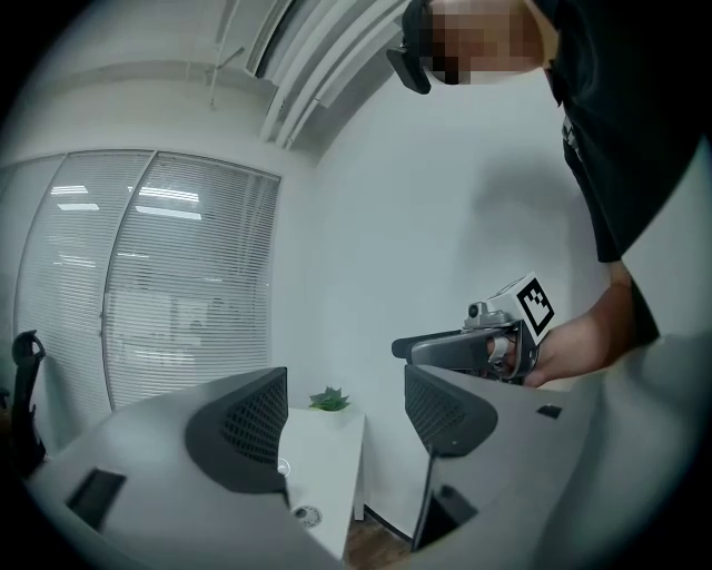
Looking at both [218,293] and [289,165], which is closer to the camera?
[218,293]

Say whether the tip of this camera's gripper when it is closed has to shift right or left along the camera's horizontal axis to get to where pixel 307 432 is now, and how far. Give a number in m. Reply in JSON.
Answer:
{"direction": "left", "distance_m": 0.194}

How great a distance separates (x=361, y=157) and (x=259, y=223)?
2.809 feet

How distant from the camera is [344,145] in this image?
110.1 cm

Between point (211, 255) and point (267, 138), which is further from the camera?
point (267, 138)

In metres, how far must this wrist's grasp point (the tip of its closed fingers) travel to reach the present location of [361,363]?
0.723

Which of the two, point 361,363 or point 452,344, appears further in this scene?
point 361,363

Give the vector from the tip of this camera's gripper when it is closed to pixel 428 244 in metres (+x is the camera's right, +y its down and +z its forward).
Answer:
(0.249, -0.194, 0.441)

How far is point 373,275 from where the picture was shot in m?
0.752

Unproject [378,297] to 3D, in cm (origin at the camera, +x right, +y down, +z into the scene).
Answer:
(10.2, 5.8, 72.0)

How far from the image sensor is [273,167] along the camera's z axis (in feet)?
4.016

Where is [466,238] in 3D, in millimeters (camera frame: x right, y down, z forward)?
(339, -139, 447)

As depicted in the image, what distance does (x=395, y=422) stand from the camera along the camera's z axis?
56.3cm

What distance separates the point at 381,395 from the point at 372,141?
1.362 meters

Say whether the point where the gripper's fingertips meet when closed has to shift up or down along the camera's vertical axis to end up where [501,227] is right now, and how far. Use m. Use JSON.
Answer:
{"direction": "up", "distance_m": 0.212}

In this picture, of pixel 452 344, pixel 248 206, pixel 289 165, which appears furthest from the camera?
pixel 289 165

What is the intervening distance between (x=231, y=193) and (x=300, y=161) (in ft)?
2.547

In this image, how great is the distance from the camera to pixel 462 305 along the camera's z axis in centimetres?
44.6

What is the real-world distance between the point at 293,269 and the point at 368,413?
1045 mm

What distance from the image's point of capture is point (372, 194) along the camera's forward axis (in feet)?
2.636

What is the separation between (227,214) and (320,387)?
4.470ft

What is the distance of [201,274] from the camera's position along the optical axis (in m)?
0.841

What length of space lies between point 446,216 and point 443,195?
85mm

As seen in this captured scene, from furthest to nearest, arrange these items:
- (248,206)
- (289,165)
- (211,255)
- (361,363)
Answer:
(289,165), (248,206), (211,255), (361,363)

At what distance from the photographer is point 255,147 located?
112.8cm

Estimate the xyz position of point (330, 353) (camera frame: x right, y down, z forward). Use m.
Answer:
(-0.139, 0.398, 0.921)

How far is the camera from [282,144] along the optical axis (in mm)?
1268
